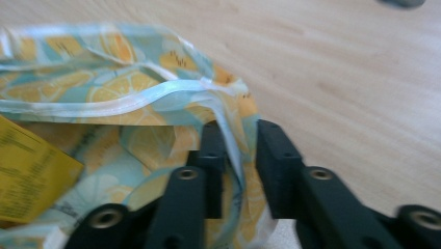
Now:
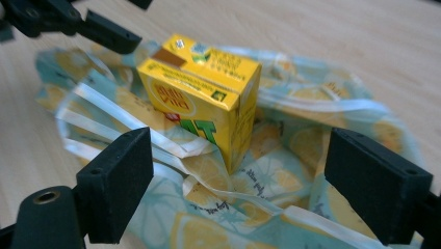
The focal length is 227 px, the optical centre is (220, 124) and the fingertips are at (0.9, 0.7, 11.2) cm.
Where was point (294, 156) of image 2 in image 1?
[136, 161]
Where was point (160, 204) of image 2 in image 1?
out of view
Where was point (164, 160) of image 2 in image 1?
out of view
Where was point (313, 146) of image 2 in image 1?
[157, 145]
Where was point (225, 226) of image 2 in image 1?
out of view
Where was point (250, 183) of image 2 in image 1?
[64, 221]
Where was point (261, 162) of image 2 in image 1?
[84, 185]
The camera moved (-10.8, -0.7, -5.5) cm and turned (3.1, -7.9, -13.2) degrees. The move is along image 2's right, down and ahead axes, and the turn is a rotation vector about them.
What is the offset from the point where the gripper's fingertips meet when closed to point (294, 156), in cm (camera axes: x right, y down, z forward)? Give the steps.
In image 1: (136, 161)
Lens distortion: small
Corrected for the turn = (136, 161) rotated by (-3.1, 7.9, 13.2) degrees = (162, 156)
Shift in x = 162 - 294 = -132 px
Pixels from centre = 162 - 220 = -58 px
Depth = (focal length * move right - pixels from centre * move ahead) / shift = (227 * (-10.8) - (-58) * (-5.5)) / (-132) = (-2451.6 - 319) / (-132) = -2770.6 / (-132) = 21.0 cm
Right of the camera = (x - centre x) * depth / focal length = (294 - 220) * 21.0 / 227 = 6.8 cm
Down from the camera = (y - centre y) * depth / focal length = (156 - 124) * 21.0 / 227 = 3.0 cm
From the fingertips = (right, down, depth) - fingertips = (6.8, 3.0, 21.0) - (0.9, 0.7, 11.2) = (5.9, 2.3, 9.8) cm
Between the fingers? no
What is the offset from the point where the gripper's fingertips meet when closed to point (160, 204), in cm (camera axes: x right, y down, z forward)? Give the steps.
In image 1: out of view, so can't triangulate
Depth by eye ≈ 15.3 cm
Right of the camera = (x - centre x) * depth / focal length = (160 - 220) * 15.3 / 227 = -4.0 cm
Down from the camera = (y - centre y) * depth / focal length = (204 - 124) * 15.3 / 227 = 5.4 cm
From the fingertips = (right, down, depth) - fingertips = (-4.0, 5.4, 15.3) - (0.9, 0.7, 11.2) = (-4.9, 4.7, 4.1) cm
Between the fingers? no
